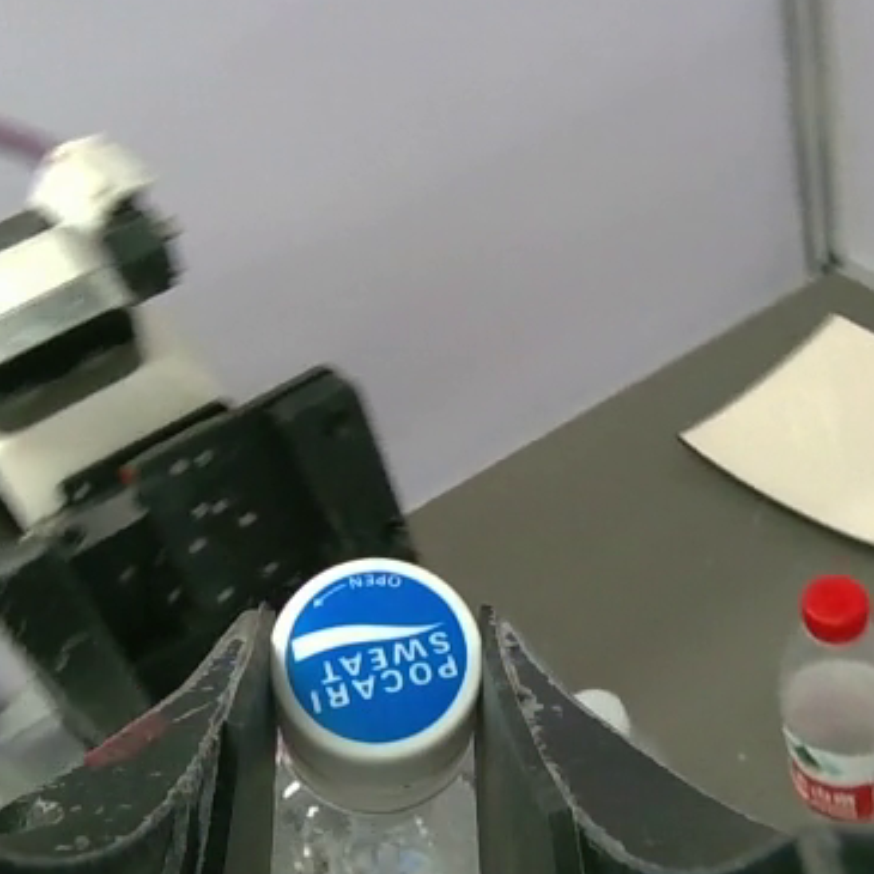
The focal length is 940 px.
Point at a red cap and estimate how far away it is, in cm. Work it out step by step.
Position in the image: (836, 607)
Endpoints: (803, 609), (870, 609)
Apparent size = 870 - 803 = 67 px
Actual size ≈ 3.0 cm
Distance from the camera = focal length × actual size / apparent size = 940 × 3.0 / 67 = 42.1 cm
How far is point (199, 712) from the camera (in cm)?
10.1
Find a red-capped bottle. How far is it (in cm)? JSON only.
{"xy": [844, 683], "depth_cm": 47.7}
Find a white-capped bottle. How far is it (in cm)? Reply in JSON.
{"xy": [374, 642], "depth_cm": 12.6}
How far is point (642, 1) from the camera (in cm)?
80.7
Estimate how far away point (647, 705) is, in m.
0.71
